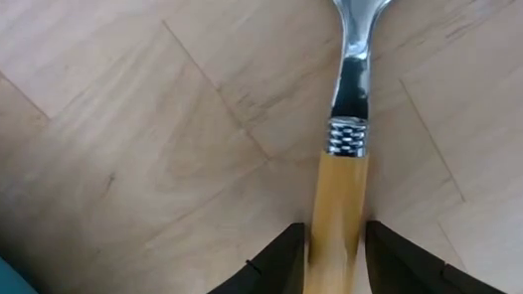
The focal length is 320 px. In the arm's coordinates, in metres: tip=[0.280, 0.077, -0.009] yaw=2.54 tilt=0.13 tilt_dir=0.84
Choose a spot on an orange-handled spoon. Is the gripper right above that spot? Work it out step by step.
Orange-handled spoon: at (343, 189)
Spot straight below the gripper: (334, 235)
Offset right in the image: about 0.001 m
Offset up in the image: about 0.022 m
Image right, in the arm's axes = (cos(yaw), sin(yaw)) = (cos(2.54), sin(2.54)) = (-0.824, 0.566)
Image up, in the arm's axes = (-sin(yaw), cos(yaw)) = (-0.566, -0.824)
Move = offset right * image right + offset up * image up = 0.001 * (-0.824, 0.566) + 0.022 * (-0.566, -0.824) = (-0.013, -0.018) m
New position = tip + move = (0.280, 0.077) + (-0.013, -0.018) = (0.267, 0.059) m
Distance to move = sqrt((-0.013)^2 + (-0.018)^2) = 0.022 m
Lined up (within 0.02 m)? 0.022 >= 0.02, so no
